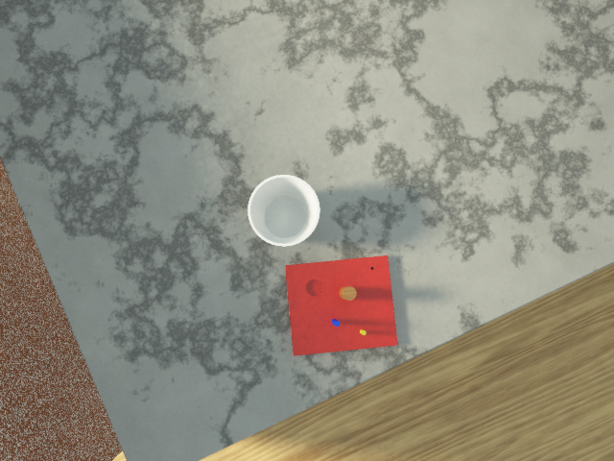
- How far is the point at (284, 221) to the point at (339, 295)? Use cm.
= 12.4
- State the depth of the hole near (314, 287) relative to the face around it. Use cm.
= 0.5
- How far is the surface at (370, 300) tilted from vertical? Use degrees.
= 90
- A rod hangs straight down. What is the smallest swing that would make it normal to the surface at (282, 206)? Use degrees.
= 0
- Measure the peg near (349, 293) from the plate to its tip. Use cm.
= 5.2
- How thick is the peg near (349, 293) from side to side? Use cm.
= 1.7
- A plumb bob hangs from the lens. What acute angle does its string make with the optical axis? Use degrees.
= 6
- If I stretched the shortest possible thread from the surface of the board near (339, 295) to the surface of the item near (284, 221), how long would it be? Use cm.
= 3.2
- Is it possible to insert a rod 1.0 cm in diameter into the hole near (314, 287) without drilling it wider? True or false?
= True.
